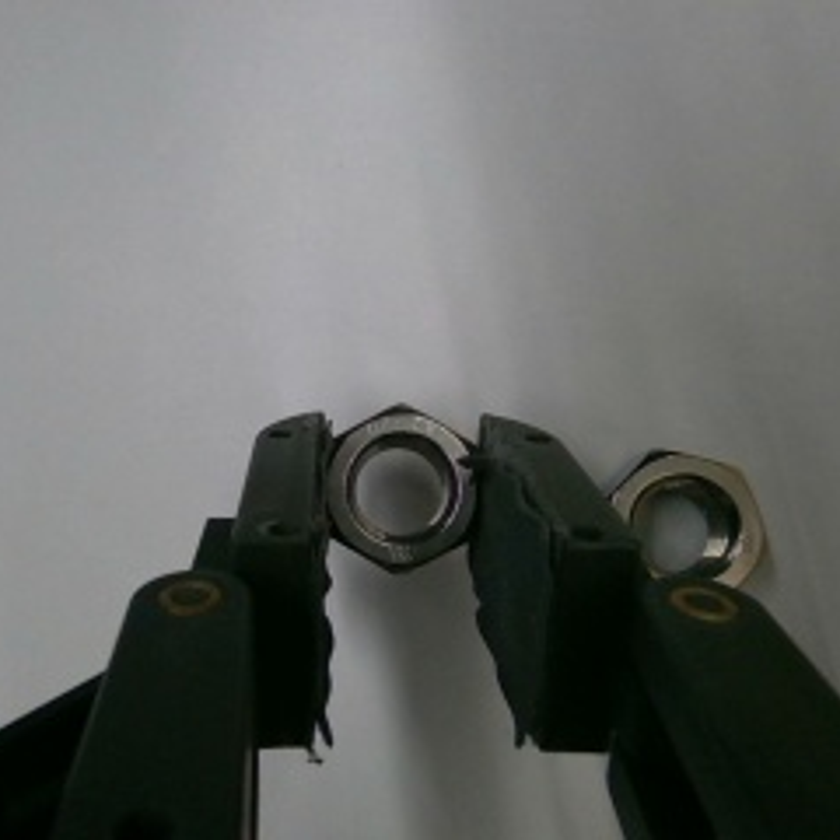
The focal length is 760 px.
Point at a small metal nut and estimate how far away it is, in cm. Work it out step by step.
Location: (400, 428)
Opposite edges: (400, 407), (400, 568)
Size in pixels = 568 − 407 = 161 px
Physical size ≈ 1.9 cm
Depth = focal length × physical size ÷ size in pixels = 760 × 1.9 ÷ 161 = 9.0 cm
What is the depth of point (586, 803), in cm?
11.3
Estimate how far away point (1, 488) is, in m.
0.132
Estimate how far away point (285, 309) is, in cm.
13.0
